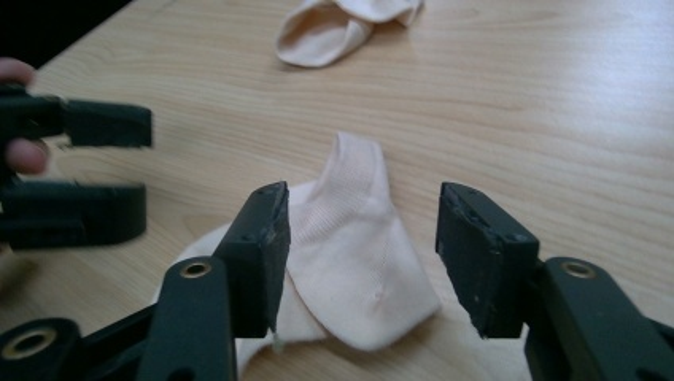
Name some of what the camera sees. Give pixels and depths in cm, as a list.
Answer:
- sock (350, 254): 15.1 cm

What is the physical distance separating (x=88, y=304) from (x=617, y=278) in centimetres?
23.7

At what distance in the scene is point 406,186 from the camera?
173mm

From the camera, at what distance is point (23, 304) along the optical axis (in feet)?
0.607

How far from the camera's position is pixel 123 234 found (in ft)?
0.392

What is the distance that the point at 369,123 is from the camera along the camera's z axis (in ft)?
0.675

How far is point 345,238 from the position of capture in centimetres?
15.6

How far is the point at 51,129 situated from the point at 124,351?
159 mm

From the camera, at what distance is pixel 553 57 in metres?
0.202

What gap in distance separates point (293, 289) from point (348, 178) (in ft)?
0.193

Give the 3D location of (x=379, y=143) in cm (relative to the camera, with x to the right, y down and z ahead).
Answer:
(2.4, -2.6, 19.4)

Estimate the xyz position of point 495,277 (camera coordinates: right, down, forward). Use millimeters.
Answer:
(33, 18, 71)

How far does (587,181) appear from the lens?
0.498 ft

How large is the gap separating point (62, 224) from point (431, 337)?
13.2 cm

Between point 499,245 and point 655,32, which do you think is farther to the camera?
point 655,32

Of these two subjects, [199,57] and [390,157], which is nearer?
[390,157]

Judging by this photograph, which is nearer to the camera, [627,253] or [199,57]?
[627,253]

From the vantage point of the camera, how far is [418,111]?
201mm
